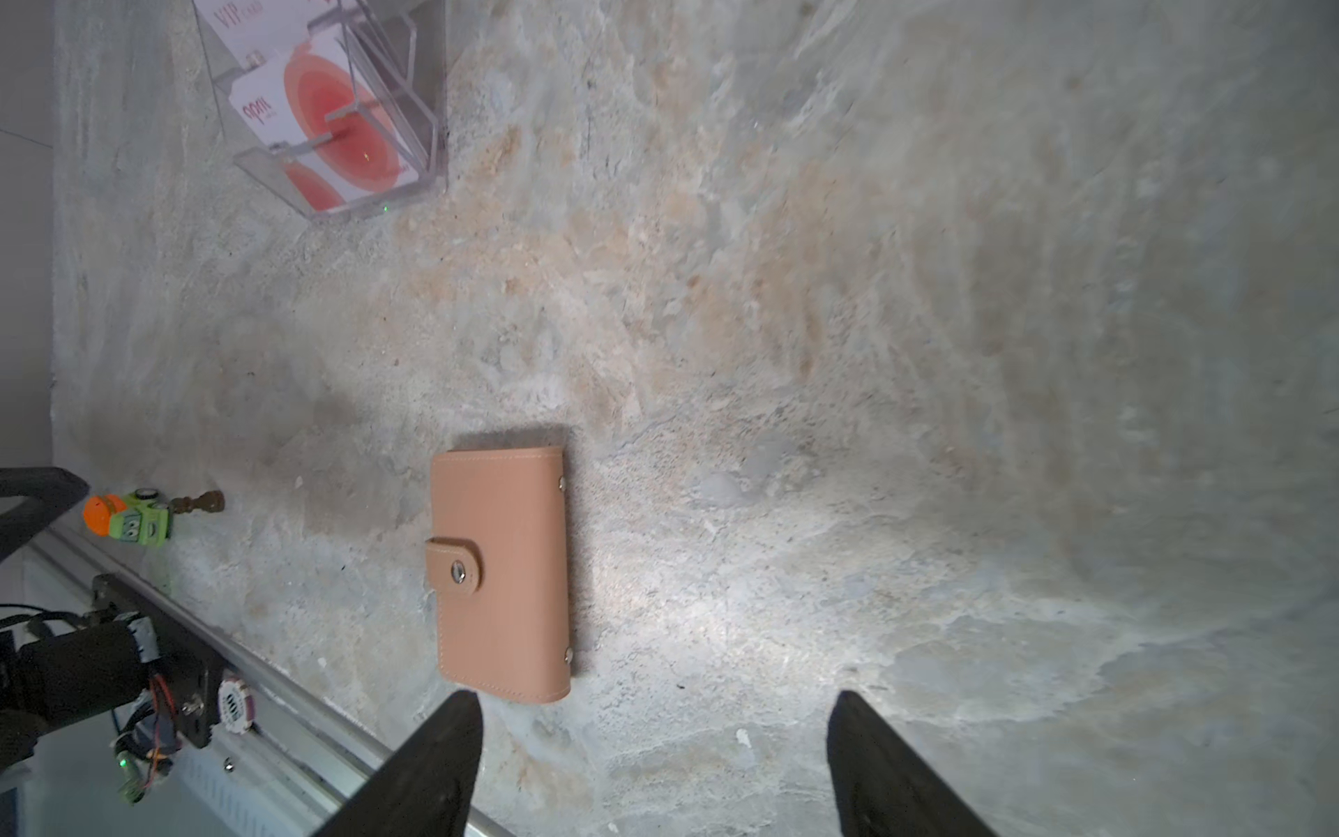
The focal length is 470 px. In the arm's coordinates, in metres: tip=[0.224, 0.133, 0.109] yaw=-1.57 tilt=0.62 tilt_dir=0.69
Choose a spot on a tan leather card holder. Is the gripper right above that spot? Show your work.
Tan leather card holder: at (499, 518)
Where the gripper would land: (757, 581)
Error right in the image ≈ -0.114 m
Error up in the image ≈ 0.019 m
Image right, in the arm's axes = (cos(yaw), sin(yaw)) = (cos(-1.57), sin(-1.57)) = (0.001, -1.000)
Image up, in the arm's axes = (-sin(yaw), cos(yaw)) = (1.000, 0.001)
Move = error right × image right + error up × image up = -0.114 × (0.001, -1.000) + 0.019 × (1.000, 0.001) = (0.019, 0.114) m
New position = tip + move = (0.224, 0.133) + (0.019, 0.114) = (0.243, 0.247) m
Distance to move = √(0.019² + 0.114²) = 0.116 m
Lined up (within 0.02 m)? 0.116 ≥ 0.02, so no
